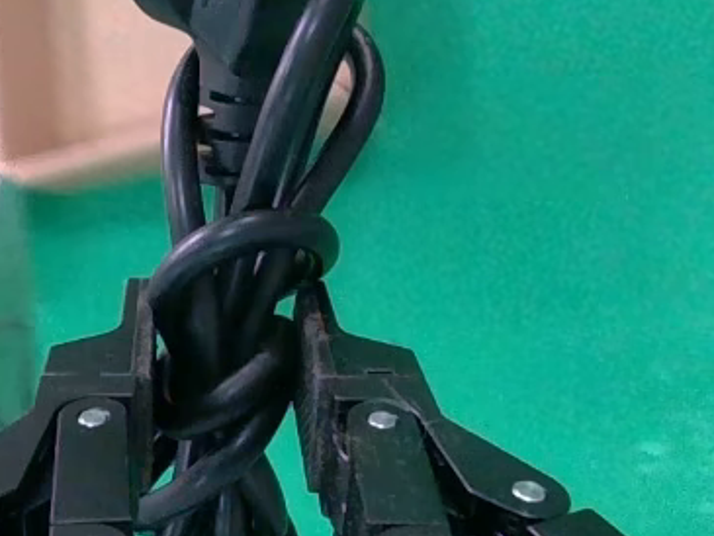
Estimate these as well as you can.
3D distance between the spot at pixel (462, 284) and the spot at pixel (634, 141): 0.090 metres
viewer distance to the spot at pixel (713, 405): 0.378 metres
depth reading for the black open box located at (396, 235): not in the image
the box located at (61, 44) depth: 0.435 metres
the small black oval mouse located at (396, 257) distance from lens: not in the image
